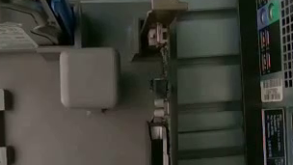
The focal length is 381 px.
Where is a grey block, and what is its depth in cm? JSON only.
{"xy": [89, 76], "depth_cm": 18.3}
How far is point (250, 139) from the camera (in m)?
0.318
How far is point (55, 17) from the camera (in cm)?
21.4
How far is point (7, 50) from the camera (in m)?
0.300
